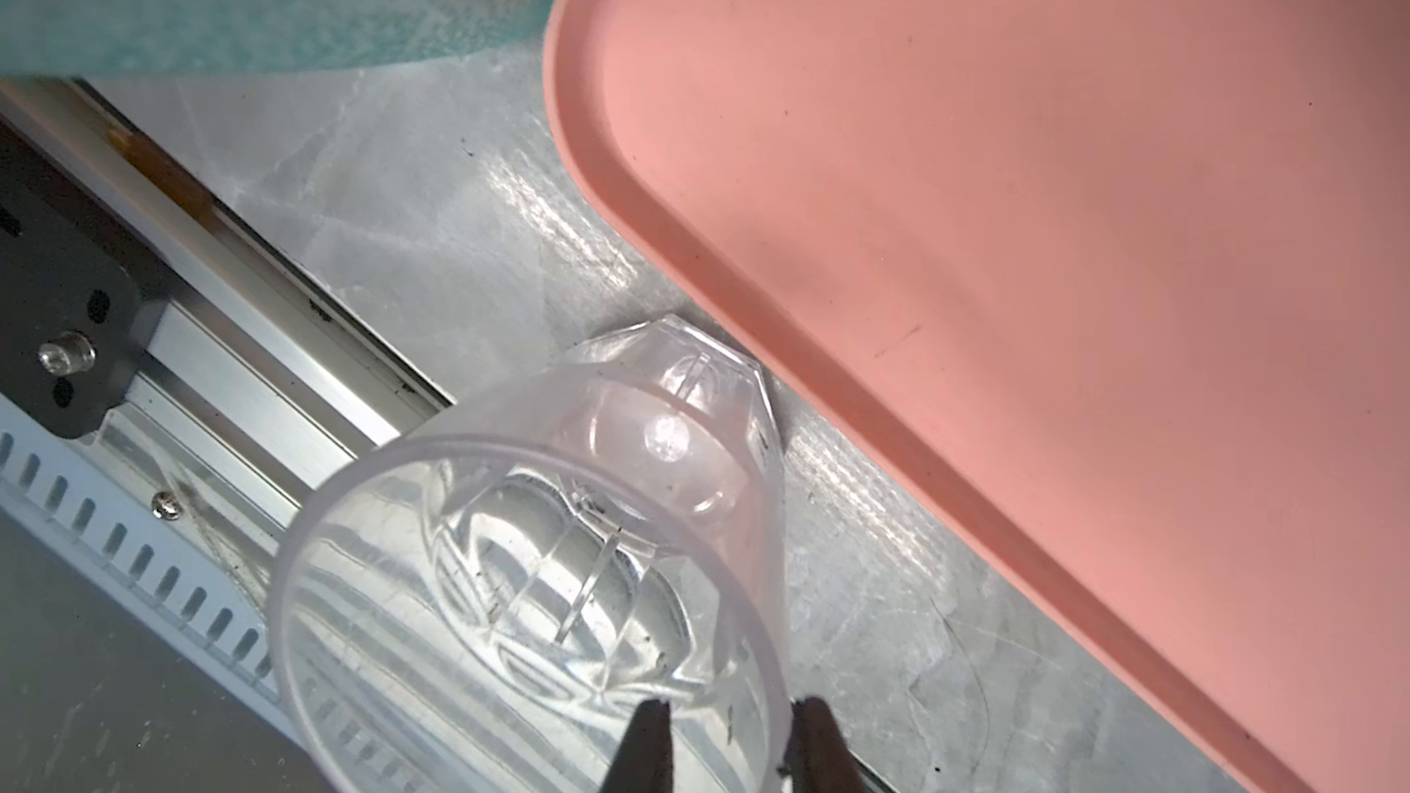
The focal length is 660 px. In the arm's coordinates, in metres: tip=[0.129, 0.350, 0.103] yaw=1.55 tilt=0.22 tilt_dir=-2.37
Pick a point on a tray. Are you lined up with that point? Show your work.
Tray: at (1148, 193)
Going straight down, the gripper lands at: (801, 456)
Error right in the picture: about 0.074 m
Error up in the picture: about 0.067 m
Picture right, in the arm's axes = (cos(yaw), sin(yaw)) = (cos(1.55), sin(1.55)) = (0.021, 1.000)
Picture up, in the arm's axes = (-sin(yaw), cos(yaw)) = (-1.000, 0.021)
Move = error right * picture right + error up * picture up = 0.074 * (0.021, 1.000) + 0.067 * (-1.000, 0.021) = (-0.065, 0.075) m
Goal = tip + move = (0.129, 0.350) + (-0.065, 0.075) = (0.064, 0.425) m
Length of the move = sqrt((-0.065)^2 + 0.075^2) = 0.099 m
Lined up (within 0.02 m)? 0.099 >= 0.02, so no
